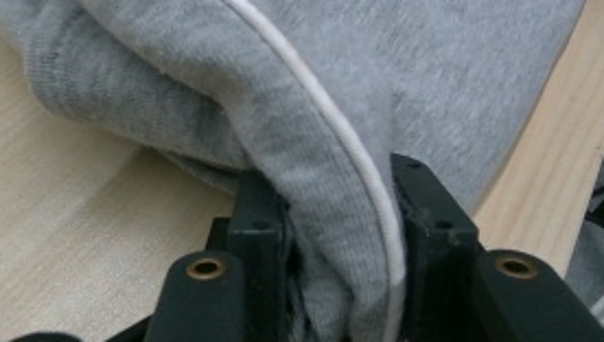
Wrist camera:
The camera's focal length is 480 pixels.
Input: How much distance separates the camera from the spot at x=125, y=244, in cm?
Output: Roughly 11.4 cm from the viewpoint.
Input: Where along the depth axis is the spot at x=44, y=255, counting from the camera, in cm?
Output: 10.9 cm.
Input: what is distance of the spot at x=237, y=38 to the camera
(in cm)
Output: Looks like 7.8 cm.
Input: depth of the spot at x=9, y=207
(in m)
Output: The spot at x=9, y=207 sits about 0.113 m away.
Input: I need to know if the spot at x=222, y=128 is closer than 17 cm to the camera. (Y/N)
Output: Y
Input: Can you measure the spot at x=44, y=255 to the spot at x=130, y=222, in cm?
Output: It's about 2.0 cm.
